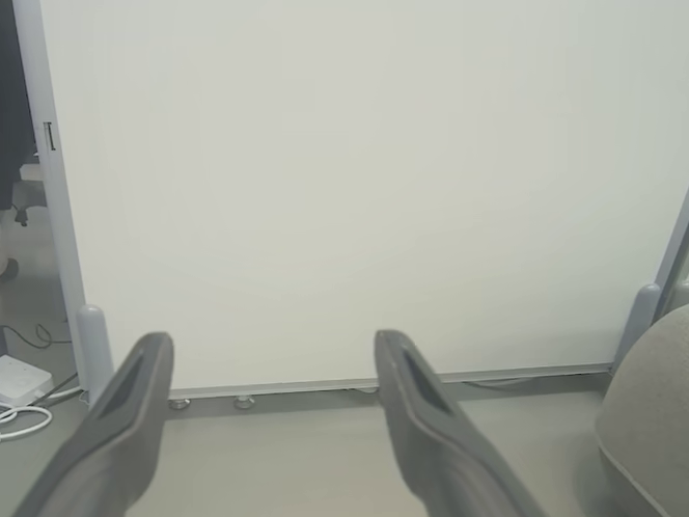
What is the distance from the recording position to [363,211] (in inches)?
30.60

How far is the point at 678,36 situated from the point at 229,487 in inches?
36.48

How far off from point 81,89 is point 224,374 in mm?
476

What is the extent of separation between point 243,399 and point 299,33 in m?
0.61

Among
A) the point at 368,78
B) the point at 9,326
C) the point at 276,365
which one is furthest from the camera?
the point at 9,326

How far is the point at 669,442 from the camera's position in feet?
2.01

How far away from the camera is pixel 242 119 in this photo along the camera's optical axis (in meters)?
0.68

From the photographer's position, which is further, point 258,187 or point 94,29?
point 258,187

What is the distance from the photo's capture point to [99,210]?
680 mm

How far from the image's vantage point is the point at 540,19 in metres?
0.73

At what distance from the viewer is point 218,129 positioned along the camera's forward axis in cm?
68.1

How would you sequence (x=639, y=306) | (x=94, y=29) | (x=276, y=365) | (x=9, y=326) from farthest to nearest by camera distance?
(x=9, y=326) → (x=639, y=306) → (x=276, y=365) → (x=94, y=29)

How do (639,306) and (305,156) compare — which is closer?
(305,156)

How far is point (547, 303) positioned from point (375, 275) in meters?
0.33

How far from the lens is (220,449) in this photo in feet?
2.65

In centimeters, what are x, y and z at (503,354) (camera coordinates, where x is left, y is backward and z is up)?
(-29.0, -95.5, -17.7)

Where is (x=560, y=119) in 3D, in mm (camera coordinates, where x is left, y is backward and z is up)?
(-313, -798, 200)

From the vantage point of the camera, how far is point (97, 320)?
2.406 feet

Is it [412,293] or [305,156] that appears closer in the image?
[305,156]

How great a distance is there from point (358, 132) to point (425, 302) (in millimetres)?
307

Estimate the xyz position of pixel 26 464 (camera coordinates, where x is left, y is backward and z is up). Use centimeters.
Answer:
(50.9, -72.8, -32.9)

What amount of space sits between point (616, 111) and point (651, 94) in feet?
0.18

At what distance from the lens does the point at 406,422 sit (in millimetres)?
84
